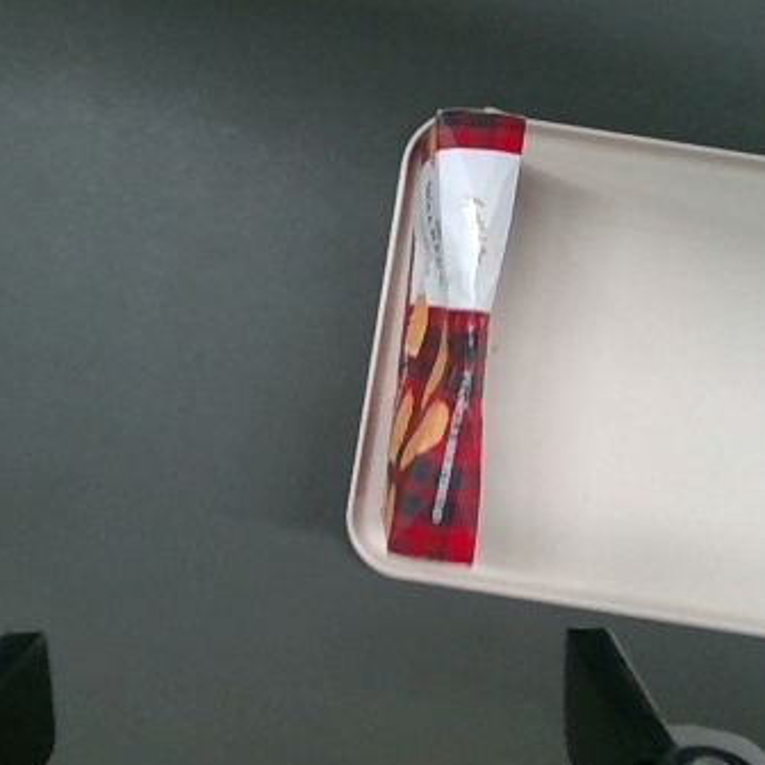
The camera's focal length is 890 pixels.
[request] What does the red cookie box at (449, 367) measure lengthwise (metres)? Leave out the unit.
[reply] 0.208
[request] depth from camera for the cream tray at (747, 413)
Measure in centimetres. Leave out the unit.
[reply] 50.2
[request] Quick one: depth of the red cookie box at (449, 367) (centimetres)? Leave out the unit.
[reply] 40.5
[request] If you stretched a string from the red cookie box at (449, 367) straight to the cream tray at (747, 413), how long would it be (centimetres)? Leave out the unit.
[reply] 20.6
